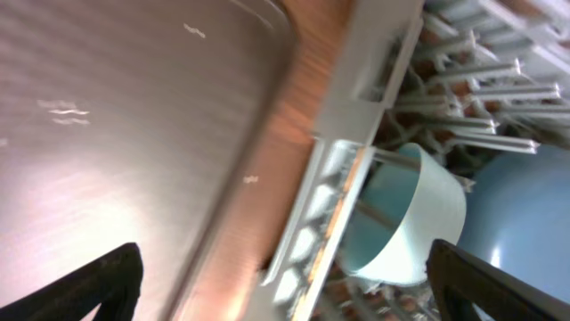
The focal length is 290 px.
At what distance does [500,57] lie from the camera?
31.4 centimetres

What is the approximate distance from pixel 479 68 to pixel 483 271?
12.60 inches

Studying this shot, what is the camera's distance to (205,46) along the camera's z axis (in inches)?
10.20

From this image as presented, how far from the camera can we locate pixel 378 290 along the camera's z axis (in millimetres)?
338

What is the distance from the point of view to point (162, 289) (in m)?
0.283

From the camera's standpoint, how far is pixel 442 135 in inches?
12.79

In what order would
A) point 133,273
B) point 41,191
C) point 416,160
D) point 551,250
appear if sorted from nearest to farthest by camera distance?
point 133,273 < point 416,160 < point 41,191 < point 551,250

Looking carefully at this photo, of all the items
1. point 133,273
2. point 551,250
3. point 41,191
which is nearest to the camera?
point 133,273

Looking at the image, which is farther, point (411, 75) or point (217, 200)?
point (411, 75)

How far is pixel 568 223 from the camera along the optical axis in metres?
0.262

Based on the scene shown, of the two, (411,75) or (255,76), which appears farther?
(411,75)

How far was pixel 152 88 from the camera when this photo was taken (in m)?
0.253

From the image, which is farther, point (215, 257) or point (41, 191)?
point (215, 257)

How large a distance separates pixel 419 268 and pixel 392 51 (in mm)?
161

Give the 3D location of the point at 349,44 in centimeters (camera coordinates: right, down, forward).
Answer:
(6.5, -11.1, 27.9)

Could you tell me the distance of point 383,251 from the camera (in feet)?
0.656

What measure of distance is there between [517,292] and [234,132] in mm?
243

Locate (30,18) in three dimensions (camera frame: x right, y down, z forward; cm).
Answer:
(-19.5, -10.9, 22.2)

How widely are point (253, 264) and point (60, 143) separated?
0.211 m

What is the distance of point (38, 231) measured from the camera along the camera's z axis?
246 mm

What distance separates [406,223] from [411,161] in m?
0.057

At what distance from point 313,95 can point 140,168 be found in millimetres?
179

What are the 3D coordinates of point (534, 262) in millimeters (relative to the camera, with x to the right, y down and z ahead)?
(232, 95, 264)
